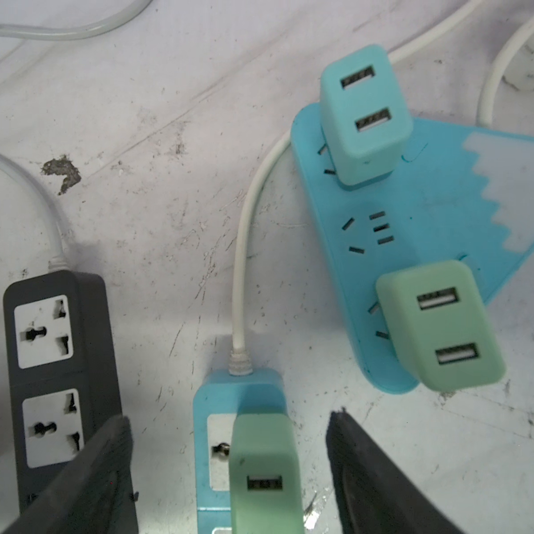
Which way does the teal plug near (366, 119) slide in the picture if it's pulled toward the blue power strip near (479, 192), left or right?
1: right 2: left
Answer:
1
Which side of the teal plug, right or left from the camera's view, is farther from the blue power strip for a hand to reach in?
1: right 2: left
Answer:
2
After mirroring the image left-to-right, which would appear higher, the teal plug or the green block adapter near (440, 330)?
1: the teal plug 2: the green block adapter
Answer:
1
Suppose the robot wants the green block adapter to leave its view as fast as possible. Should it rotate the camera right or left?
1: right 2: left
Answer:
2
